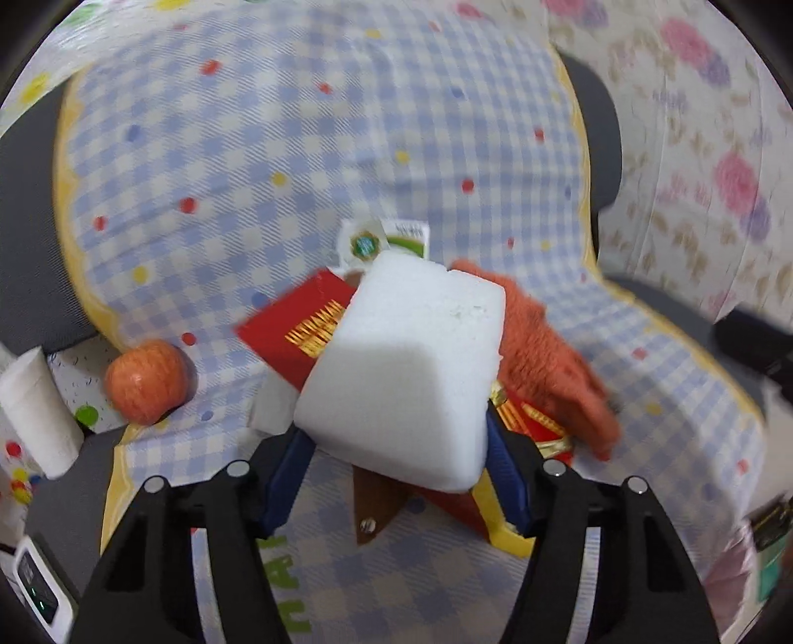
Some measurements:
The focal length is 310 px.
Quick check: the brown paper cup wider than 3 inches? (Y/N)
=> I don't see the brown paper cup anywhere in the frame.
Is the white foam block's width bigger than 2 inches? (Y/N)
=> Y
